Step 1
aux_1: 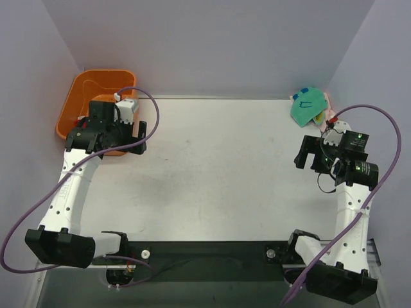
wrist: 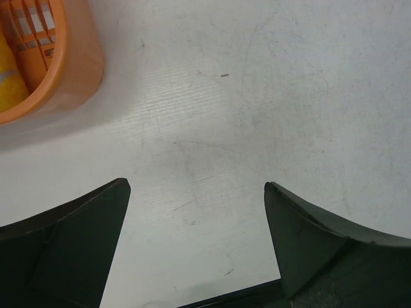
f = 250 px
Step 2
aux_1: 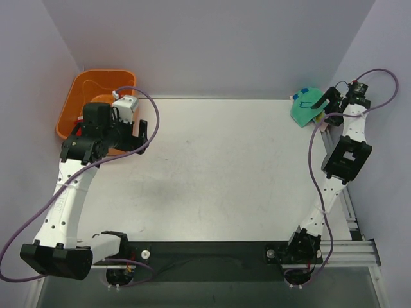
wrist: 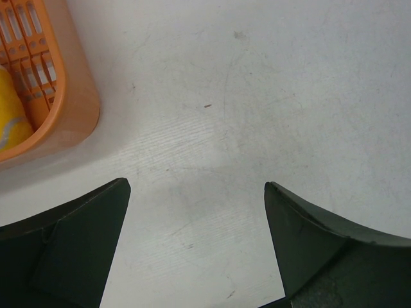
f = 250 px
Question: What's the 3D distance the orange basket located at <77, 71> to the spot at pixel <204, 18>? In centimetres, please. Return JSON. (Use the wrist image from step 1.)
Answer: {"answer_cm": 20.3}

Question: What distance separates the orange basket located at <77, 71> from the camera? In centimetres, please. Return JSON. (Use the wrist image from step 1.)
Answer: {"answer_cm": 24.4}

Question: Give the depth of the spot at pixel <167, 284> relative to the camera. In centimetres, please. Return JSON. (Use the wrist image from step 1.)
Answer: {"answer_cm": 41.6}

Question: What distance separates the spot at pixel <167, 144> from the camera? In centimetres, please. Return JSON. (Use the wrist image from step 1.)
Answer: {"answer_cm": 38.1}

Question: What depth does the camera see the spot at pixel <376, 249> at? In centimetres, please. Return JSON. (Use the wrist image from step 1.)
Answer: {"answer_cm": 5.3}

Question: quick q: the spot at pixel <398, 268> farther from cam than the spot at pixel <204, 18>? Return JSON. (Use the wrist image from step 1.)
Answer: {"answer": false}

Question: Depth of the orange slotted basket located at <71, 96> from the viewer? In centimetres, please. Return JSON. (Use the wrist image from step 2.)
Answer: {"answer_cm": 26.1}

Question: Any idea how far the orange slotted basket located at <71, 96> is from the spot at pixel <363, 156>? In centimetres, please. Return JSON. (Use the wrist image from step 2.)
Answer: {"answer_cm": 45.0}

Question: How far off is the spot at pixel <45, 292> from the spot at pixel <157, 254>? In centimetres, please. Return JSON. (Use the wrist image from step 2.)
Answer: {"answer_cm": 35.9}

